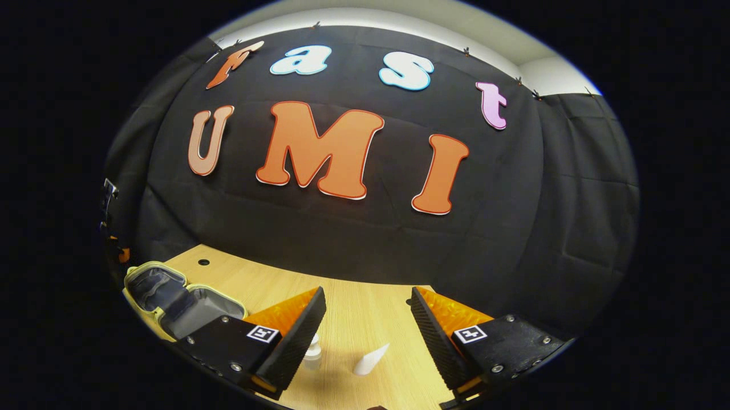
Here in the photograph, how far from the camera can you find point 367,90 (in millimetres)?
427

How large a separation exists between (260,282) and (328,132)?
0.564 metres

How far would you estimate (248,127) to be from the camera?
0.413 metres

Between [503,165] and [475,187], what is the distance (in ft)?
0.577

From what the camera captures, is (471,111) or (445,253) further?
(445,253)

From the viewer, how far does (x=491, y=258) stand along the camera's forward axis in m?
0.650

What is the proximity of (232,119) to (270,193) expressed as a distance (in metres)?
0.329

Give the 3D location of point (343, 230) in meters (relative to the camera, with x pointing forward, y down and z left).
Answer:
(0.552, 0.070, 0.074)

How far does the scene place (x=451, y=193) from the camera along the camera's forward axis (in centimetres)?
54.6

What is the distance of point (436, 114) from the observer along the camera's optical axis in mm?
465

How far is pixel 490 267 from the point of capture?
665 mm

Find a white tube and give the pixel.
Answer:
(369, 360)

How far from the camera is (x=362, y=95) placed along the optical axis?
0.430 meters

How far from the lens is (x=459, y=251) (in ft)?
2.032

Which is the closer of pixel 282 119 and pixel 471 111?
pixel 282 119

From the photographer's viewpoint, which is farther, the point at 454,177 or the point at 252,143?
the point at 454,177

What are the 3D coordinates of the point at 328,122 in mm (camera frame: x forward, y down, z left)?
(442, -278, 108)

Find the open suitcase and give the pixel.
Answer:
(177, 299)

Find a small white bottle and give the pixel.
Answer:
[312,353]

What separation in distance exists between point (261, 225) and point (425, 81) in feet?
2.488
